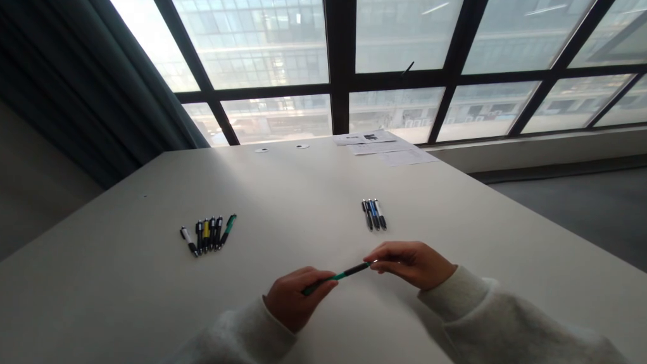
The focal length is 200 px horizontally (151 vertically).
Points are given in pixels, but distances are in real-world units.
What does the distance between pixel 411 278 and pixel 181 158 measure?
1145 mm

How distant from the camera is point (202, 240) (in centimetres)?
45.0

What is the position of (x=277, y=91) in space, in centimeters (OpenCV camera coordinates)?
(-28.0, -74.3, 135.3)

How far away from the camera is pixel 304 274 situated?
0.27 m

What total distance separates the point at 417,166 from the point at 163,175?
0.99 meters

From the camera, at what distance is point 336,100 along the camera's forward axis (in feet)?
4.58

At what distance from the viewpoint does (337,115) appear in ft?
4.81

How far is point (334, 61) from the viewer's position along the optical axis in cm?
128.3

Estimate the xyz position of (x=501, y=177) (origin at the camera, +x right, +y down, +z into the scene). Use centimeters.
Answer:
(160.0, -5.4, 172.0)

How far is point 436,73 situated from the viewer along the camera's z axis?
58.61 inches

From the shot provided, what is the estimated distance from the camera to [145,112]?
1200mm

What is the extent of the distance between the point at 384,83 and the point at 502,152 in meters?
1.20

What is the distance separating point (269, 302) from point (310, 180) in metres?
0.50

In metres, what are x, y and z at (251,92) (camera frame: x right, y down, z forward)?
(-0.433, -0.718, 1.330)

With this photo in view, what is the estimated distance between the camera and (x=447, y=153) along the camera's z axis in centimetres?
159.4

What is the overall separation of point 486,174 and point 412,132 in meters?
0.84

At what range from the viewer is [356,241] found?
40.2 centimetres
